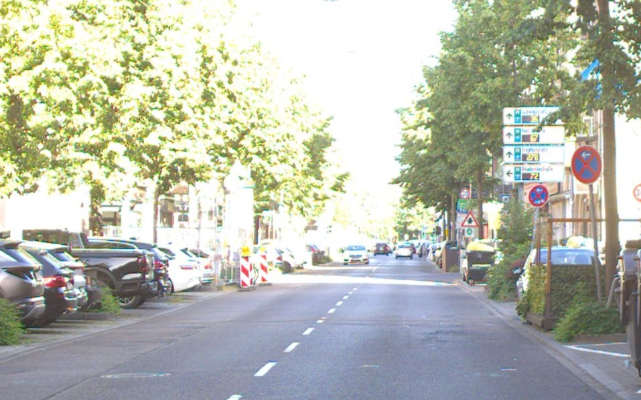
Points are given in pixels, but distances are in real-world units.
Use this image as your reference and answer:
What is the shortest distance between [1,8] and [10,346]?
14025 millimetres

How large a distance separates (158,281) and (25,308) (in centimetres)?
1427

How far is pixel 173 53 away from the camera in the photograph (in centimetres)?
4643

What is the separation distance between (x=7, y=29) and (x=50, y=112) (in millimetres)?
4572

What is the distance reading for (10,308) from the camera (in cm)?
3138

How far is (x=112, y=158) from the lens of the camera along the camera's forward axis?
57.7m

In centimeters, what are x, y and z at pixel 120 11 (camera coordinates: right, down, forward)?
(-405, -379, 4677)

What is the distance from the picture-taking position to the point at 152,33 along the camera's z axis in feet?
153

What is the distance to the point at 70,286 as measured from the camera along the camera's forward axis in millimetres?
38849

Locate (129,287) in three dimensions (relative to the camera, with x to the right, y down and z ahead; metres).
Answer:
(-3.92, 1.79, 47.37)

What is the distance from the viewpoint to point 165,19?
47357mm

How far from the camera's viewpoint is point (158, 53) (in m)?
46.2

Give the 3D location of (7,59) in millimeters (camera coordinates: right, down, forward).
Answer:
(-6149, -2744, 45576)

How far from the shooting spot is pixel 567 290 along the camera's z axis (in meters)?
38.1

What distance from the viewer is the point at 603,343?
109ft
